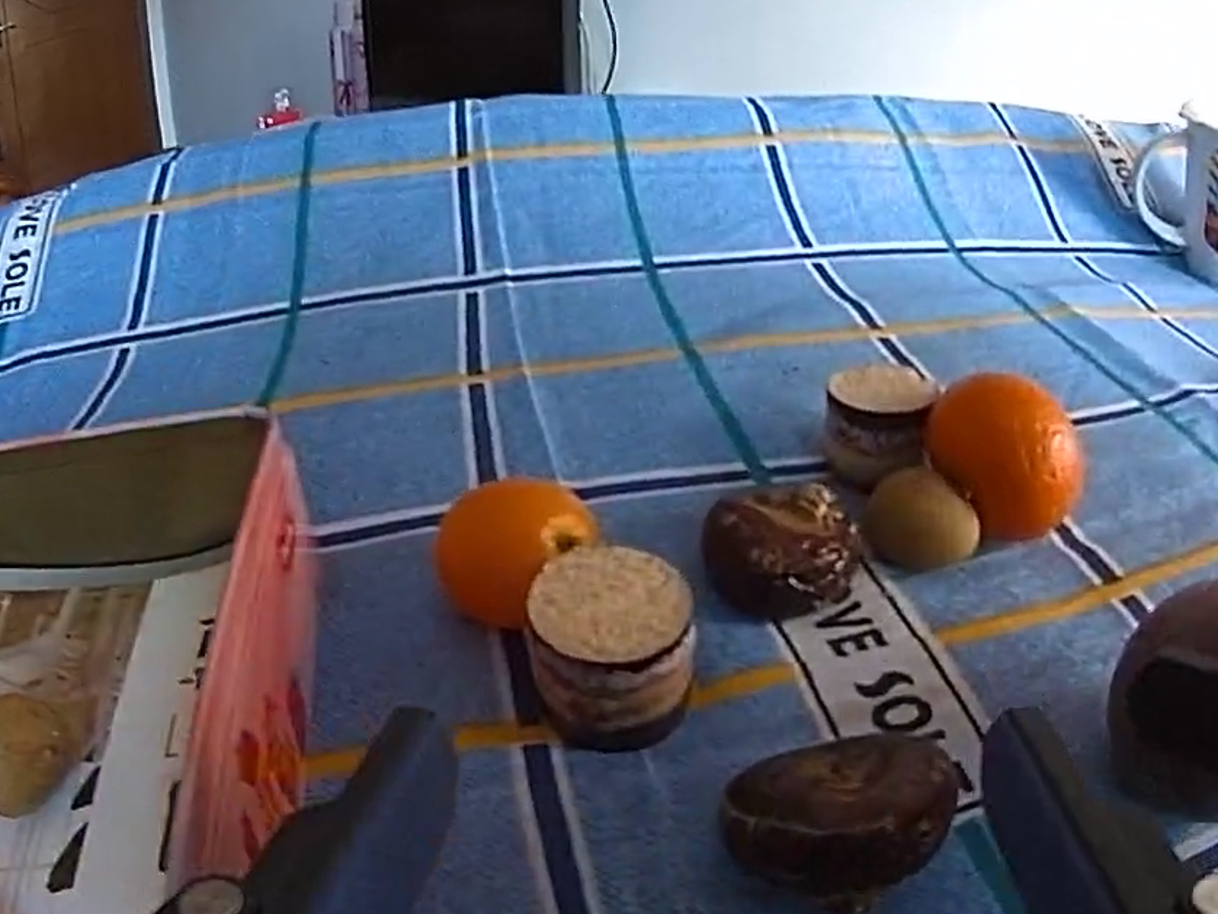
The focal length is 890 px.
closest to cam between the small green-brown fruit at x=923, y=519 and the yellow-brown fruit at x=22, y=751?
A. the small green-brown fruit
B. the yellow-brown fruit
B.
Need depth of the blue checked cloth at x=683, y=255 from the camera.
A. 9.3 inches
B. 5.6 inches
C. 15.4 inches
C.
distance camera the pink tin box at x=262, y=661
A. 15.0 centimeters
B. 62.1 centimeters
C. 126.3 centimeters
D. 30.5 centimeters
A.
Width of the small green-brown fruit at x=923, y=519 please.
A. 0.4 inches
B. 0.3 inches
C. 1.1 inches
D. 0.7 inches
C.
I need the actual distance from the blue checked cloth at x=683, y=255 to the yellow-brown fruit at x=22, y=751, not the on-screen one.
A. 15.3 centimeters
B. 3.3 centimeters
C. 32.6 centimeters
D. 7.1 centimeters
C.
